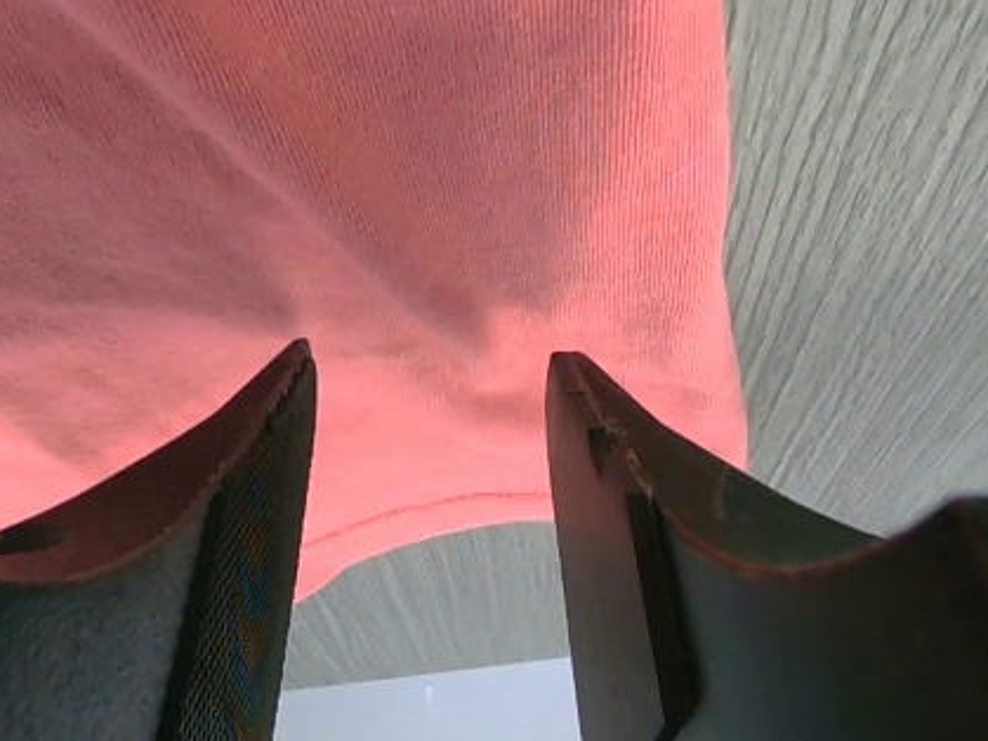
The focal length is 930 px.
Q: State the lateral offset of the salmon t-shirt at column 170, row 27 with respect to the gripper tips. Roughly is fine.
A: With respect to the gripper tips, the lateral displacement of the salmon t-shirt at column 170, row 27 is 3 centimeters to the left.
